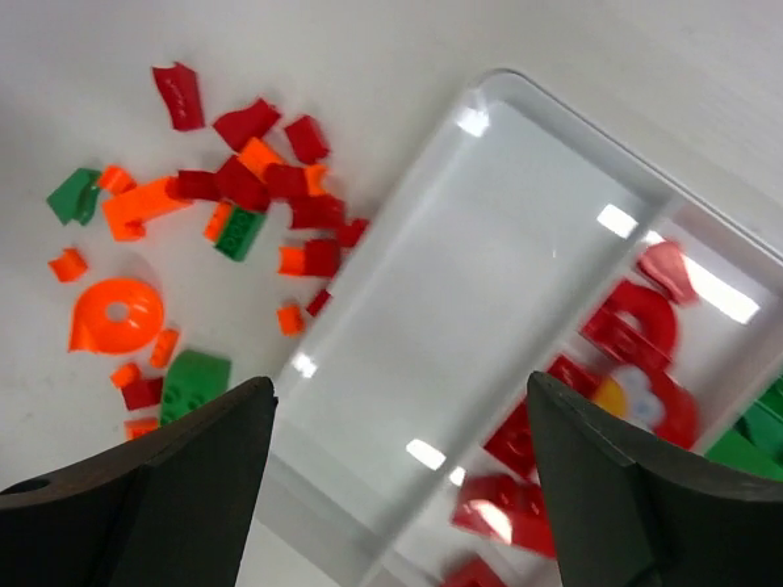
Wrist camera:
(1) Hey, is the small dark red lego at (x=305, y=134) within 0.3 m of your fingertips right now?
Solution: yes
